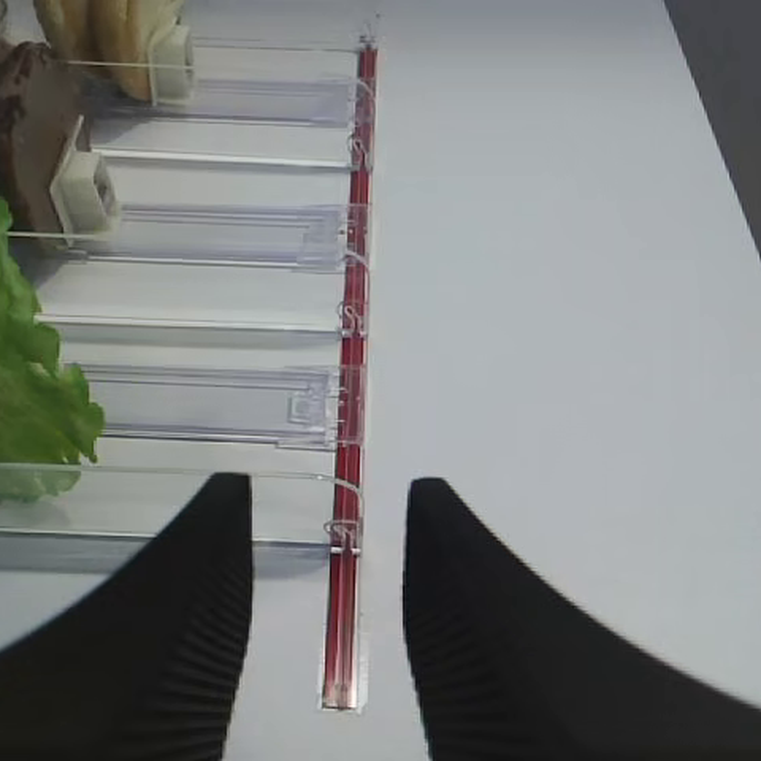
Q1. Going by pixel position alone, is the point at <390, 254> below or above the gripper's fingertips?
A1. above

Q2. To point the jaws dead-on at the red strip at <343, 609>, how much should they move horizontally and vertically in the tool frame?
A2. 0.1 in right, 4.8 in down

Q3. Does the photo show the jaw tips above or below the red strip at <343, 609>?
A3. above

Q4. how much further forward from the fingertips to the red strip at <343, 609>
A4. ~4.9 in

